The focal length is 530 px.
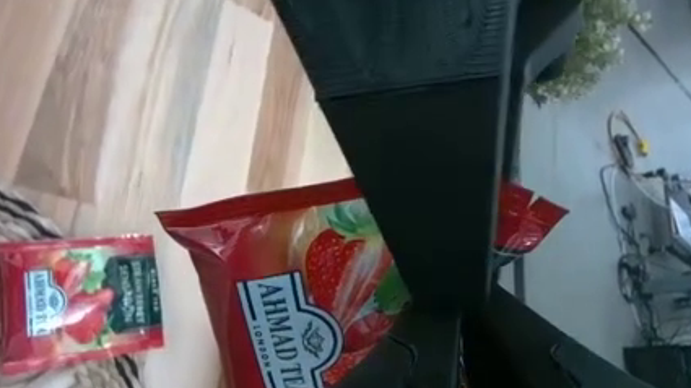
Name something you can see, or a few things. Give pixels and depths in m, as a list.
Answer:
- red tea sachet (291, 307): 0.099 m

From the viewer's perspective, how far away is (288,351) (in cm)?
10.0

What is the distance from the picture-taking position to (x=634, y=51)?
3280 millimetres

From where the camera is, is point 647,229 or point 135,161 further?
point 647,229

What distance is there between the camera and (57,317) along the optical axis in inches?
11.17

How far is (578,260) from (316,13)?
2.499m

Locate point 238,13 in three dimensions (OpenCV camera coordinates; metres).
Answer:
(-0.080, -0.136, 0.413)

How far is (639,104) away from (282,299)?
3600 mm

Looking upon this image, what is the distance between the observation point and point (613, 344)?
7.682 feet

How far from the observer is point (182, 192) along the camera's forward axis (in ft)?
1.159

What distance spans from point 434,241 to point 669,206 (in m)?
3.370

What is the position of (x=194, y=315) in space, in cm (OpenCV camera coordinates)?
(-9.2, 7.5, 34.0)

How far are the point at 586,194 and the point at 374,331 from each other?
271.5cm

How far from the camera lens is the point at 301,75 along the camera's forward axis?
1.444ft

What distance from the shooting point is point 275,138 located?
40.9cm

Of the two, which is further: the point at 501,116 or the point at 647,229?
the point at 647,229

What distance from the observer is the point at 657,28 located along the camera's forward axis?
3.552m

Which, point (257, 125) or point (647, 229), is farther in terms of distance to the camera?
point (647, 229)
